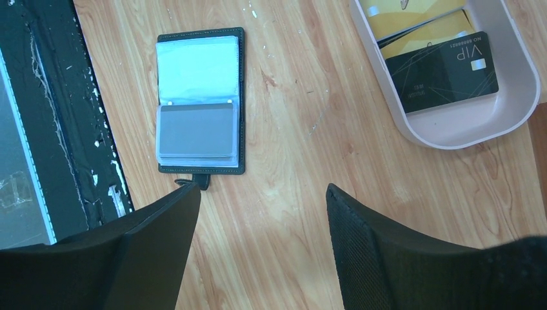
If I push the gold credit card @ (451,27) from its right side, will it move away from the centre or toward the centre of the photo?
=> toward the centre
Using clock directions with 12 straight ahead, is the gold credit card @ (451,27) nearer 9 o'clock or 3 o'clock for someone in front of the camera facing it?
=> 9 o'clock
